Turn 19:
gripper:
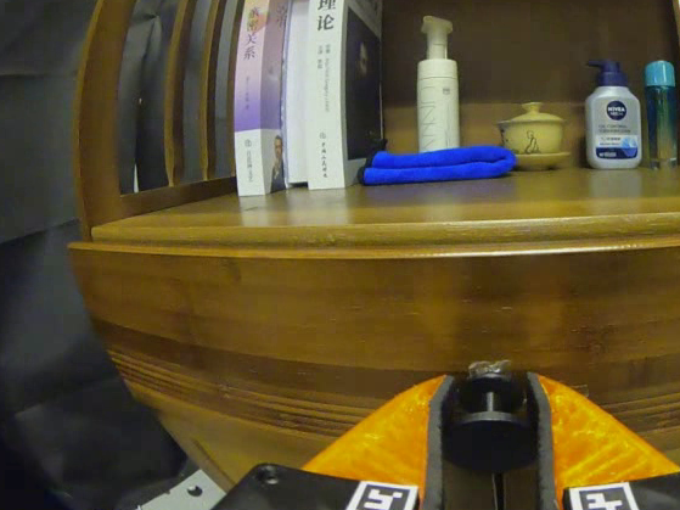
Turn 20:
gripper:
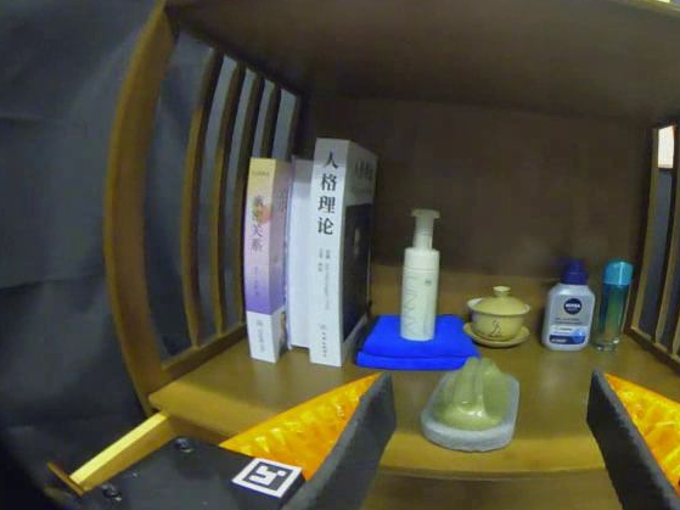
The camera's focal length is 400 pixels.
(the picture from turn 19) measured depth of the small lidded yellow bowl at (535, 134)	346 mm
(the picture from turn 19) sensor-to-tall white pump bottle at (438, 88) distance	358 mm
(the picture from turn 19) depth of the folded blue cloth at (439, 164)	330 mm
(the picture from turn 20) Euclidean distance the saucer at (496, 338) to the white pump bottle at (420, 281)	128 mm
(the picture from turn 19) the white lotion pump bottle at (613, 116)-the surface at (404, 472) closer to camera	the surface at (404, 472)
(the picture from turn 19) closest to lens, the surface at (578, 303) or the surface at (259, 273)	the surface at (578, 303)
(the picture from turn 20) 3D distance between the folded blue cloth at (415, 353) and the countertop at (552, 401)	157 mm
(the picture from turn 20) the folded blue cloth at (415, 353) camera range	421 mm
